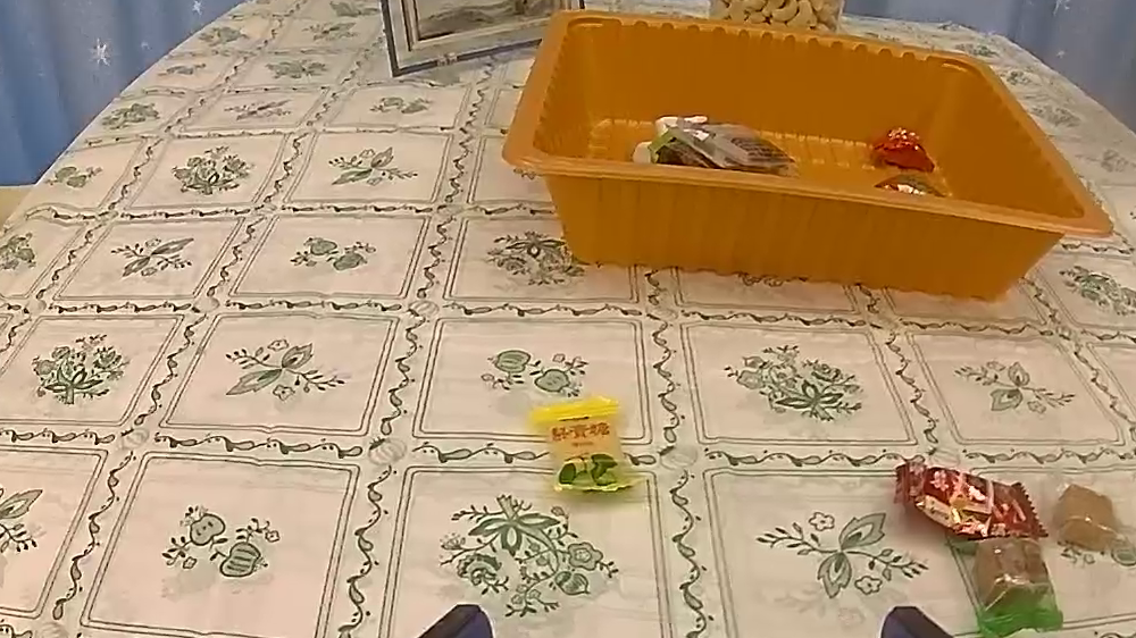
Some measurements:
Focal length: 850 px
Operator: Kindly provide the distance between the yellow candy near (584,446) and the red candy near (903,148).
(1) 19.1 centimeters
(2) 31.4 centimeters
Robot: (2) 31.4 centimeters
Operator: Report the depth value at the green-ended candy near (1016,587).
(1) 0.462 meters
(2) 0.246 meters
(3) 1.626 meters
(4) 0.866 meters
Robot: (2) 0.246 meters
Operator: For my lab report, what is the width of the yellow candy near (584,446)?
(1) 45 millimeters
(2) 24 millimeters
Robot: (2) 24 millimeters
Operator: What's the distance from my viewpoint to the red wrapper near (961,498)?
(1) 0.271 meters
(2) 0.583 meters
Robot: (1) 0.271 meters
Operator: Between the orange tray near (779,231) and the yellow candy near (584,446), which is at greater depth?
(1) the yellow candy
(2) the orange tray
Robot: (2) the orange tray
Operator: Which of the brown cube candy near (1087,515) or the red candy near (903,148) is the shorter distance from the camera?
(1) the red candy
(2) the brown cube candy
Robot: (2) the brown cube candy
